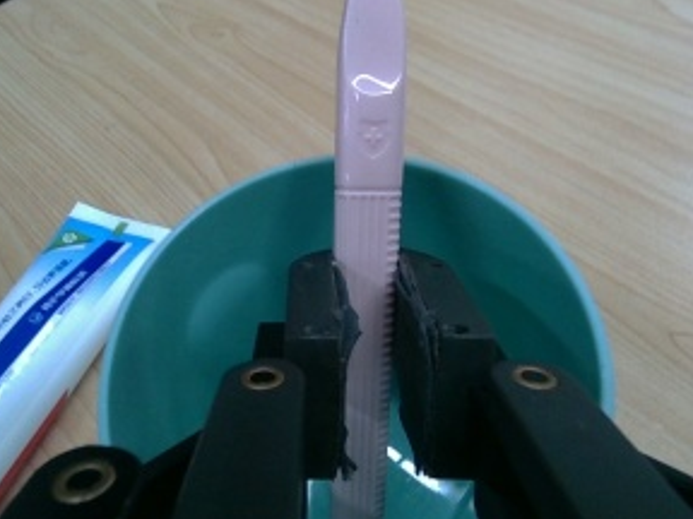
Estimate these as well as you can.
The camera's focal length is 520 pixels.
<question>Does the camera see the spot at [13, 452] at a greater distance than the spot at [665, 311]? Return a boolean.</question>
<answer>False</answer>
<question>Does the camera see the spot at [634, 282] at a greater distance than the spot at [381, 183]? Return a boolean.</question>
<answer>True</answer>
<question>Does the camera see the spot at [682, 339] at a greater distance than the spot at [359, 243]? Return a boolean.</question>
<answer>True</answer>
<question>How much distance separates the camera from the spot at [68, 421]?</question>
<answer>About 189 mm from the camera.</answer>
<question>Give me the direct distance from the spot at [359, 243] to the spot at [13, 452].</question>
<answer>About 155 mm.</answer>
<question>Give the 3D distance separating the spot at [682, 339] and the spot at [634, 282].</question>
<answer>Around 26 mm.</answer>
